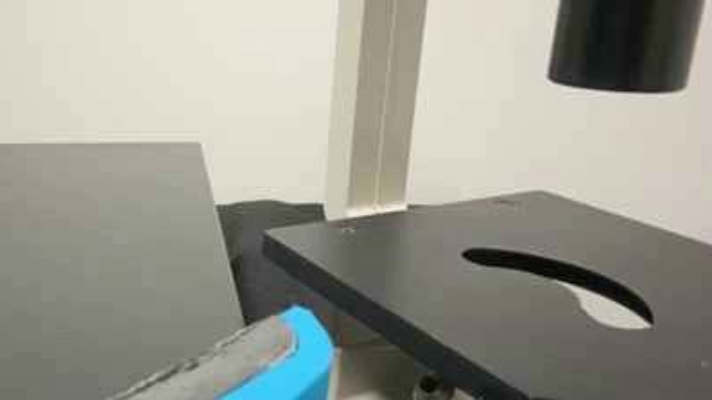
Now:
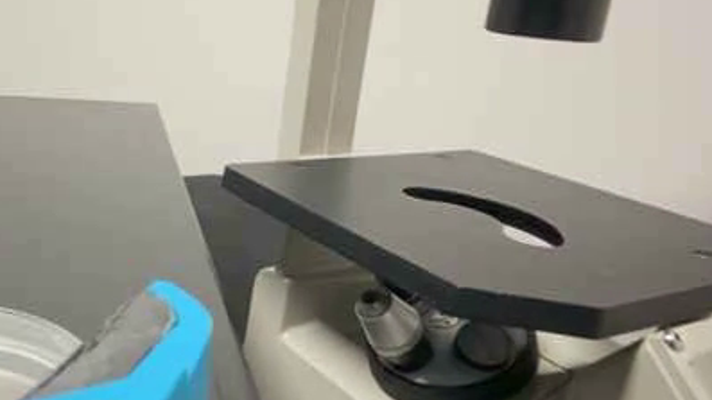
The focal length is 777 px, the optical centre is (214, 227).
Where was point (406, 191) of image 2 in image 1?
[466, 254]
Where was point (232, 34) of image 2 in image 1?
[280, 57]
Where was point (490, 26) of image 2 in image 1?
[553, 75]
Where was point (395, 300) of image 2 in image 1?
[459, 393]
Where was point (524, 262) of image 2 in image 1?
[607, 357]
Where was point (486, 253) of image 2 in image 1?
[562, 346]
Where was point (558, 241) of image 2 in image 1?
[647, 318]
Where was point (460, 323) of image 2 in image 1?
out of view
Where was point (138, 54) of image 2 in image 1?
[185, 83]
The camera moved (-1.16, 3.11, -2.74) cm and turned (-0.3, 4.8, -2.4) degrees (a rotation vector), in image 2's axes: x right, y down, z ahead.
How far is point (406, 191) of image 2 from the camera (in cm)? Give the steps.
In image 1: (466, 254)
Lens distortion: small
Corrected for the turn = (466, 254) rotated by (0.3, -4.8, 2.4) degrees = (395, 258)
Disparity in y = 258 - 191 = 67 px
Pixels from centre = 258 - 227 = 31 px
Depth = (focal length · move down - pixels from centre · move ahead) / disparity = (777 · 3.11 - 31 · (-2.74)) / 67 = (2416.47 - (-84.94)) / 67 = 2501.41 / 67 = 37.3 cm
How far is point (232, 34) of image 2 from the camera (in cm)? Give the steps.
In image 1: (280, 57)
Lens distortion: small
Corrected for the turn = (280, 57) rotated by (0.3, -4.8, 2.4) degrees = (222, 55)
Disparity in y = 55 - 34 = 21 px
Pixels from centre = 55 - 227 = -172 px
Depth = (focal length · move down - pixels from centre · move ahead) / disparity = (777 · 3.11 - (-172) · (-2.74)) / 21 = (2416.47 - 471.28) / 21 = 1945.19 / 21 = 92.6 cm
